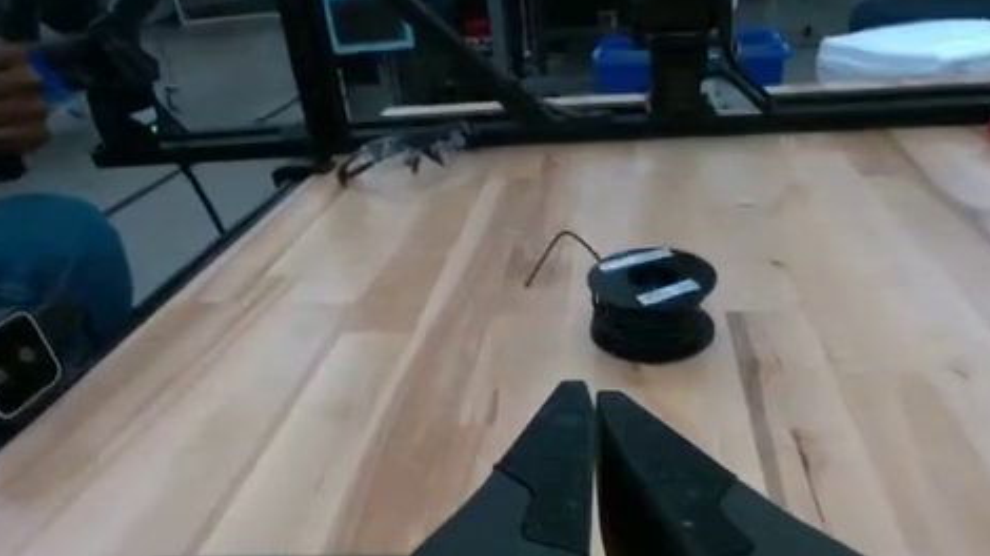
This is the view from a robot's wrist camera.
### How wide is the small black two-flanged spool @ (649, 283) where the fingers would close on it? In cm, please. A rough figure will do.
5 centimetres

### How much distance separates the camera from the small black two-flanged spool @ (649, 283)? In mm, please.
368 millimetres

